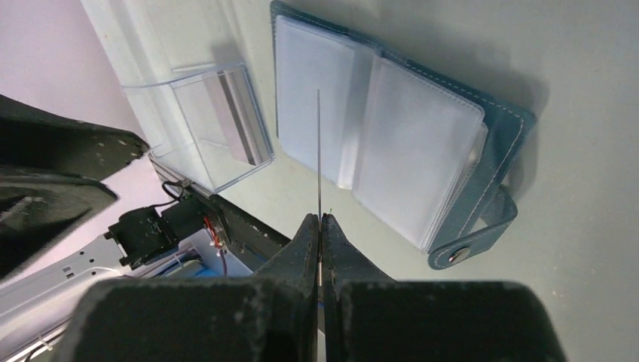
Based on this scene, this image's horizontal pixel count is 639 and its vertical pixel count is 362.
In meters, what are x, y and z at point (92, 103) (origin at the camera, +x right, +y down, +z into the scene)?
(-0.494, -0.169, 0.689)

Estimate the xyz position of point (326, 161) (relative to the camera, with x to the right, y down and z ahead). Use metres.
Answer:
(0.003, -0.014, 0.216)

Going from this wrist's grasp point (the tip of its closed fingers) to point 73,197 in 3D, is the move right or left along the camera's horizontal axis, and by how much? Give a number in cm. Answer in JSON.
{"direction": "left", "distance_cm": 11.1}

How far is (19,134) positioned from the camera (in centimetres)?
16.2

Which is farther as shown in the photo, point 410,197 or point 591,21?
point 410,197

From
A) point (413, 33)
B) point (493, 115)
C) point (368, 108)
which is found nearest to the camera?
point (493, 115)

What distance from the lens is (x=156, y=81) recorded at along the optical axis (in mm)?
473

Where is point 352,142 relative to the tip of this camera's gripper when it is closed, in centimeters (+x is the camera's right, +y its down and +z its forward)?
(1.8, -4.0, 4.2)

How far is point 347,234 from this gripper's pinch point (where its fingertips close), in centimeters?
12.1

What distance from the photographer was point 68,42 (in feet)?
2.087

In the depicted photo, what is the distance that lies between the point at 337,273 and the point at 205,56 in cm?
29.8

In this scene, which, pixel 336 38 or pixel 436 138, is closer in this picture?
pixel 436 138

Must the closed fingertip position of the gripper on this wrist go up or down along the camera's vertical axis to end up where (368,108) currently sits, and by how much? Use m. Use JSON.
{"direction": "up", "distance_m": 0.055}

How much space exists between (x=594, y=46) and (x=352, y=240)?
197mm

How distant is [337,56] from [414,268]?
14.6 centimetres

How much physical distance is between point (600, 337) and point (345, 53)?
0.579 feet

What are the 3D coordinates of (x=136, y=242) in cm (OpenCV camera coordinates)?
(-29.0, 9.4, 50.2)

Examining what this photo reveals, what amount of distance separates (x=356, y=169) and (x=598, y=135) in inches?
4.52

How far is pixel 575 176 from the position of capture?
0.122 meters

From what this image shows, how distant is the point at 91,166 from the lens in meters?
0.172

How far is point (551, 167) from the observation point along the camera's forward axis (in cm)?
12.7

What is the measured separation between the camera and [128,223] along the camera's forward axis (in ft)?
1.676

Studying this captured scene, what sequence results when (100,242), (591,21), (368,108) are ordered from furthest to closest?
(100,242)
(368,108)
(591,21)

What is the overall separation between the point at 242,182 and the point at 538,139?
0.325 metres

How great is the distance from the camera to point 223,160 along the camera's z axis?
0.407 m

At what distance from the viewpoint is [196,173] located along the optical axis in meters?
0.531

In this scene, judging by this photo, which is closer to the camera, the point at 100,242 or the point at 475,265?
the point at 475,265
